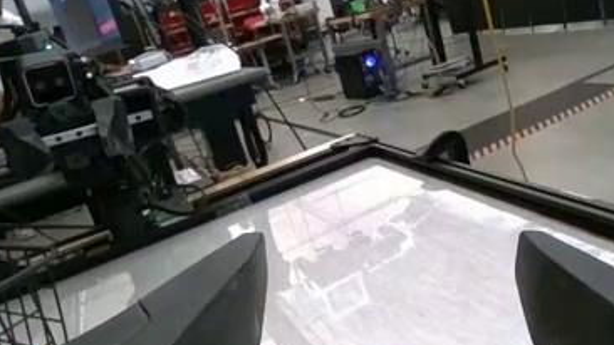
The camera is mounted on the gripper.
Order the point at (327, 169) and the point at (552, 61) by distance to the camera: which is closest?
A: the point at (327, 169) B: the point at (552, 61)

A: the point at (327, 169)

Order the point at (480, 118) and the point at (541, 168) by distance to the camera: which is closest?
A: the point at (541, 168) B: the point at (480, 118)

A: the point at (541, 168)

Order the point at (537, 166) and the point at (435, 19) by distance to the camera: which is closest?
A: the point at (537, 166) B: the point at (435, 19)

A: the point at (537, 166)

Estimate depth: the point at (109, 228).
A: 2.6ft B: 1.7ft

A: 2.6ft

how far apart the point at (435, 19) and the point at (537, 166)
A: 8.9ft B: 4.1ft

A: 8.9ft

